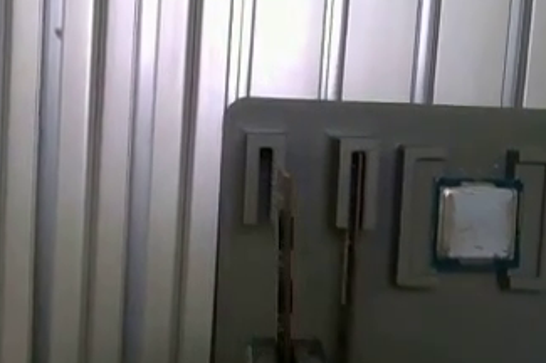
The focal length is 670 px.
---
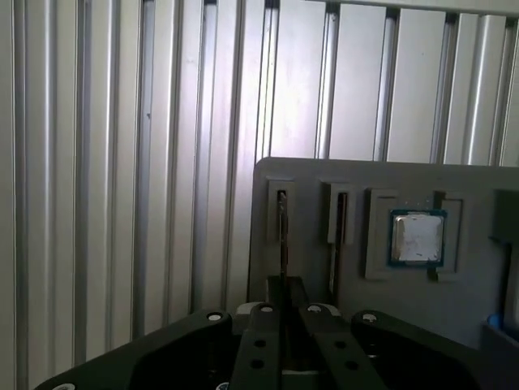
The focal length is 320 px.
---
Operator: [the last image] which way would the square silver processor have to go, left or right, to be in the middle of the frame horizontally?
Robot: Left
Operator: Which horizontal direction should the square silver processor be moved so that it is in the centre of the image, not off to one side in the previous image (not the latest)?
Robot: Left
